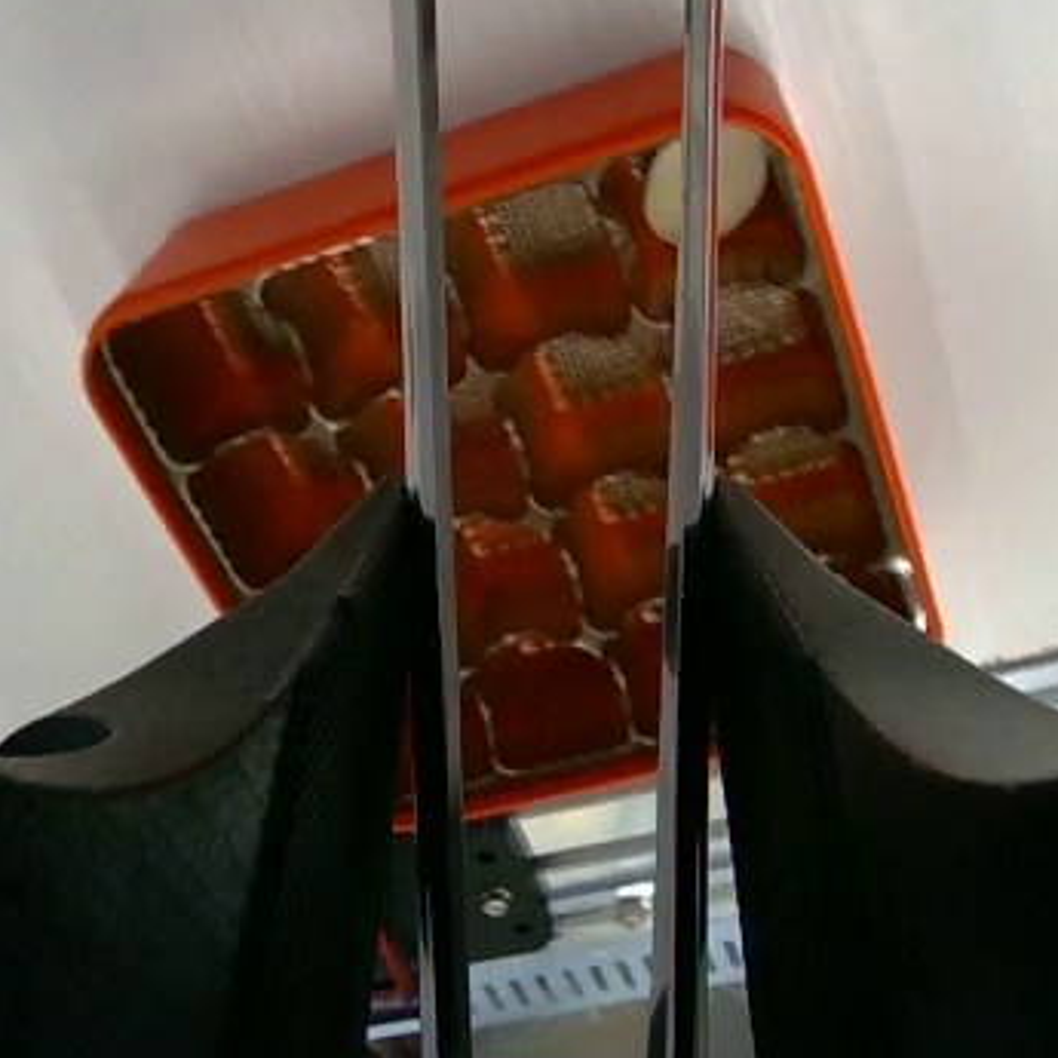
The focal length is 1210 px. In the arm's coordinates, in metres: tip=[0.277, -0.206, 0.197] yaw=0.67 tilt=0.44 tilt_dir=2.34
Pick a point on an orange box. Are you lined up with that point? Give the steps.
Orange box: at (565, 136)
Going straight down, the gripper lands at: (594, 154)
Gap right in the image ≈ -0.006 m
Gap up in the image ≈ 0.009 m
Image right, in the arm's axes = (cos(yaw), sin(yaw)) = (cos(0.67), sin(0.67)) = (0.784, 0.621)
Image up, in the arm's axes = (-sin(yaw), cos(yaw)) = (-0.621, 0.784)
Move = gap right * image right + gap up * image up = -0.006 * (0.784, 0.621) + 0.009 * (-0.621, 0.784) = (-0.010, 0.003) m
New position = tip + move = (0.277, -0.206) + (-0.010, 0.003) = (0.267, -0.203) m
Length of the move = sqrt((-0.010)^2 + 0.003^2) = 0.010 m
Lined up (within 0.02 m)? 0.010 < 0.02, so yes
